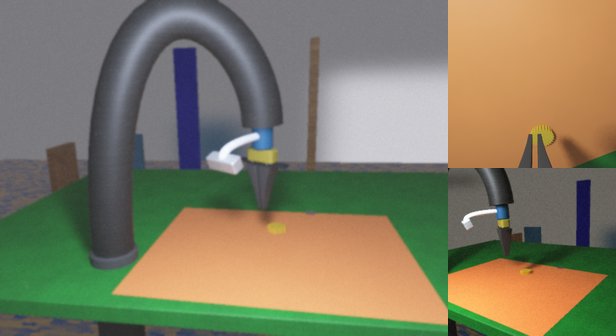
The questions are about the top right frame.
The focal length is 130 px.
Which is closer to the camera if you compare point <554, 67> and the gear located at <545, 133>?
point <554, 67>
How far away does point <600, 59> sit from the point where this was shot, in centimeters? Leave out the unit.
17.9
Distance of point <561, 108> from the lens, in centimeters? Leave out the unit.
21.3
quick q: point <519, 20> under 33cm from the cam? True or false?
True
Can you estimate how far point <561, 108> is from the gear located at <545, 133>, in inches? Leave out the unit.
2.0
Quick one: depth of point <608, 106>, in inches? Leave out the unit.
8.3
